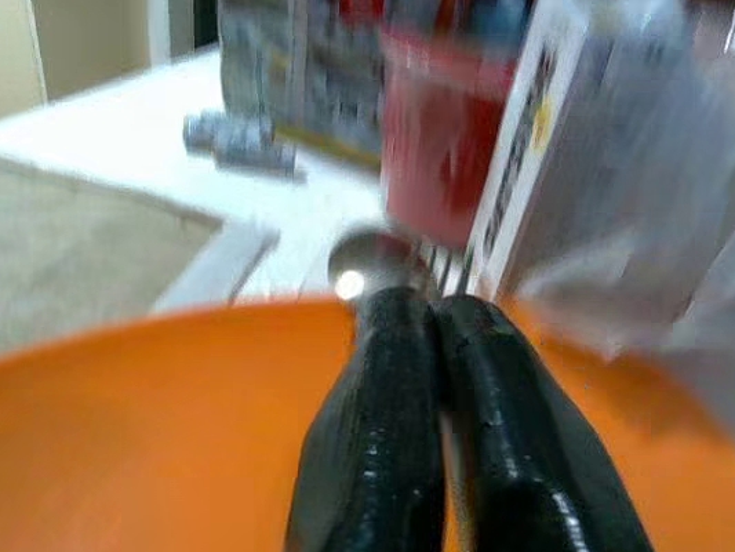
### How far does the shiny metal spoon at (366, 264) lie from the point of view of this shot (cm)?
23.9 centimeters

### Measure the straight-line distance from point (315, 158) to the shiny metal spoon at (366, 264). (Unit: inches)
5.0 inches

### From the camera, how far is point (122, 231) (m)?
0.240 meters

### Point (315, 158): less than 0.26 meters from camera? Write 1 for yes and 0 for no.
0

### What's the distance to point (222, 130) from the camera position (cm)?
32.9 centimeters

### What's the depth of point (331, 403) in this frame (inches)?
2.8 inches

